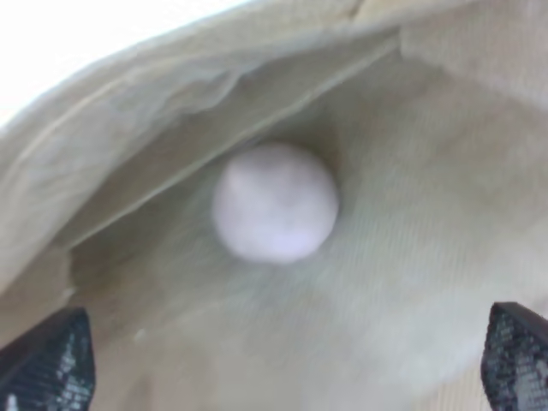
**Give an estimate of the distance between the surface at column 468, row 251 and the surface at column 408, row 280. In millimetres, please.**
The distance of the surface at column 468, row 251 from the surface at column 408, row 280 is about 30 mm.

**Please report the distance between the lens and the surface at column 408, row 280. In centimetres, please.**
The camera is separated from the surface at column 408, row 280 by 23.6 cm.

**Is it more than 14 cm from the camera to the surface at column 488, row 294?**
Yes.

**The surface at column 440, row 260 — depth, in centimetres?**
The range from the camera to the surface at column 440, row 260 is 23.6 cm.

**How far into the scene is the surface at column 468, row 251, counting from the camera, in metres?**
From where the picture was taken, the surface at column 468, row 251 is about 0.235 m away.

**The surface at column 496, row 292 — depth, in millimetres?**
The camera is separated from the surface at column 496, row 292 by 227 mm.

